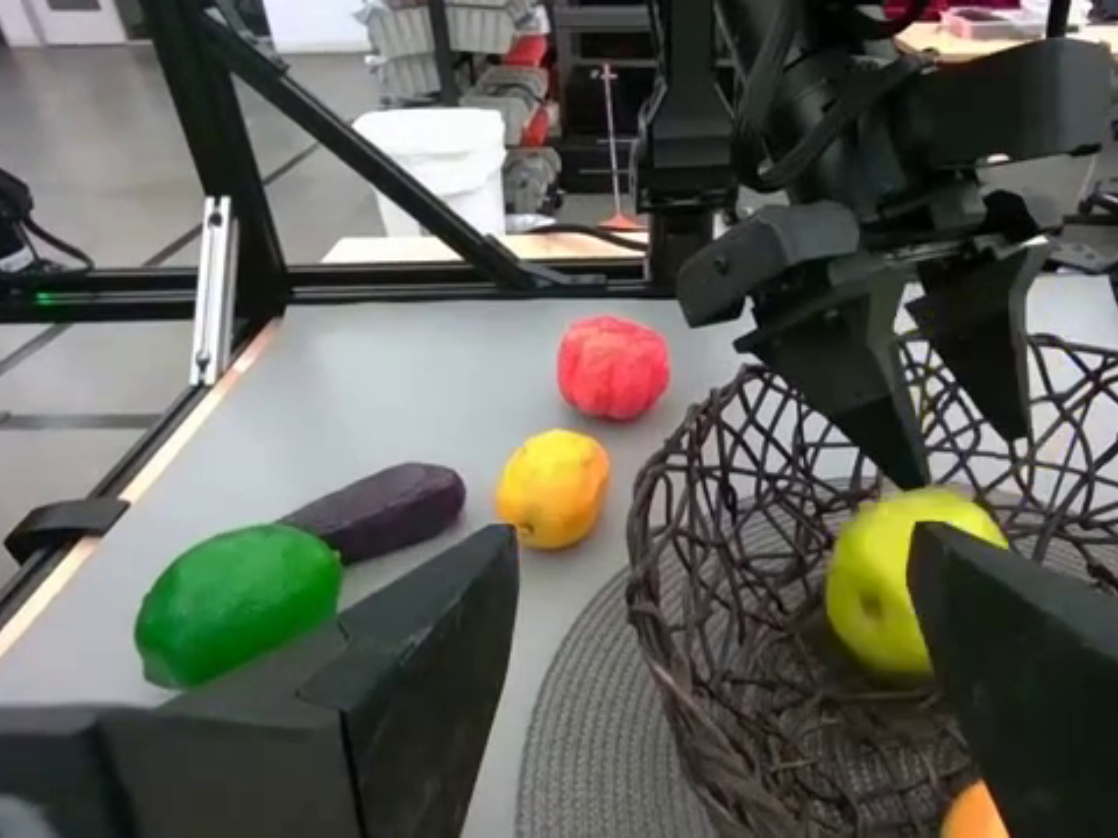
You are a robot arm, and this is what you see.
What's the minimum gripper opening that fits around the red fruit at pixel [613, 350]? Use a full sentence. The physical width of the red fruit at pixel [613, 350] comes out to 72 mm.
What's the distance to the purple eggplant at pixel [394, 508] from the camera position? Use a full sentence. Measured from the camera, the purple eggplant at pixel [394, 508] is 391 mm away.
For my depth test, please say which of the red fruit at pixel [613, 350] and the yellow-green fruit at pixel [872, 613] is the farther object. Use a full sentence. Measured from the camera, the farther of the red fruit at pixel [613, 350] and the yellow-green fruit at pixel [872, 613] is the red fruit.
